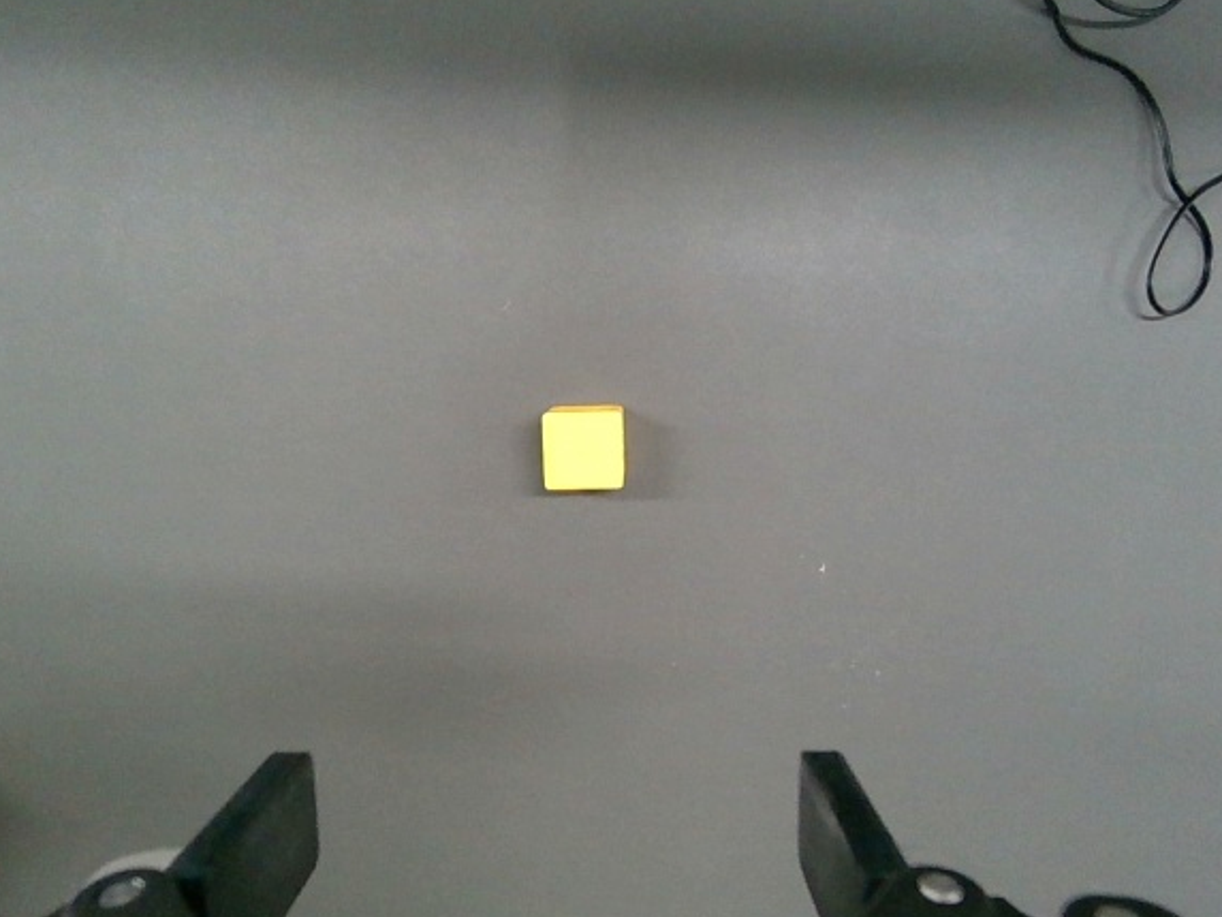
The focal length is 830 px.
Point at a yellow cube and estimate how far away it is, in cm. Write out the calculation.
Location: (582, 437)
Edges: (584, 407), (584, 490)
Span in pixels = 490 − 407 = 83 px
Actual span ≈ 5.3 cm
Depth = focal length × actual span ÷ span in pixels = 830 × 5.3 ÷ 83 = 53.0 cm
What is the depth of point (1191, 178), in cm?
52.9
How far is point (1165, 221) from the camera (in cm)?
53.4
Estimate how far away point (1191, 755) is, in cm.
58.9
